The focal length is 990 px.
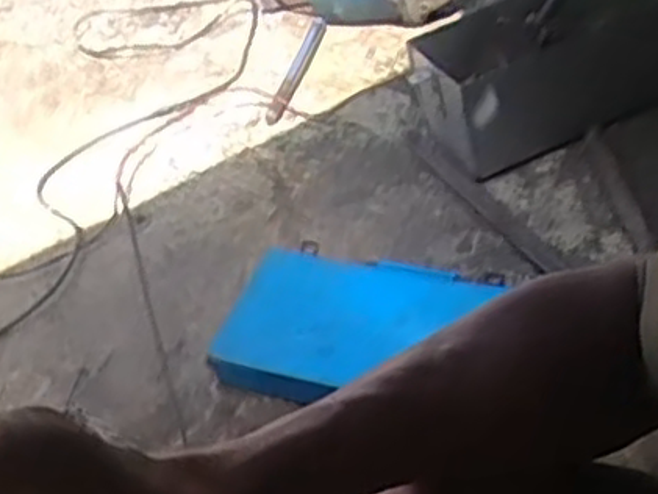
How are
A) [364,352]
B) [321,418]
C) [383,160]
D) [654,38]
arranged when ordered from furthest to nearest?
[383,160], [654,38], [364,352], [321,418]

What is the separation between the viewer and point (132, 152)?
1373 mm

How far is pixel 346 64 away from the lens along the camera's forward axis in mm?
1399

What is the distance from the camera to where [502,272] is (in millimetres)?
949

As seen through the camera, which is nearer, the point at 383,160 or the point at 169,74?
the point at 383,160

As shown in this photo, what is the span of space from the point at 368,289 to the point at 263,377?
0.130 m

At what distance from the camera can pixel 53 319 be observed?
1.118 m

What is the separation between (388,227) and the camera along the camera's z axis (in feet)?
3.612

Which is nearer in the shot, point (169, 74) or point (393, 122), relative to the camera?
point (393, 122)

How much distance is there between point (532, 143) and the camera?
3.596 feet

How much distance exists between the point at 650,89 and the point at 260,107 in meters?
0.544

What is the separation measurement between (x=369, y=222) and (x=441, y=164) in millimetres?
104

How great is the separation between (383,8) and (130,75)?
41.0 centimetres

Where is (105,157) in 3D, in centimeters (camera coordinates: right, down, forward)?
(-30.8, -12.4, 139.7)

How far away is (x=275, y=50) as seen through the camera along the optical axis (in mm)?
1527

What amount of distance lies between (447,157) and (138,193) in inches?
16.83

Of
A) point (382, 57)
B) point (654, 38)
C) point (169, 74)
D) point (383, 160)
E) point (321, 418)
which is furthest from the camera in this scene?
point (169, 74)

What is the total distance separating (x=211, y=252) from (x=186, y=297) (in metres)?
0.109

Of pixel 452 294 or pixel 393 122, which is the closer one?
pixel 452 294

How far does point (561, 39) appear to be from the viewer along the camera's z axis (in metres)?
1.076

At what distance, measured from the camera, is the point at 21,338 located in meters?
1.104

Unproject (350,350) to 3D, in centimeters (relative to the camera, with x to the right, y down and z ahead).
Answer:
(2.0, 9.6, 91.8)

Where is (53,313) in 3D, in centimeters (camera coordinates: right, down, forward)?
(-30.9, 7.5, 113.0)
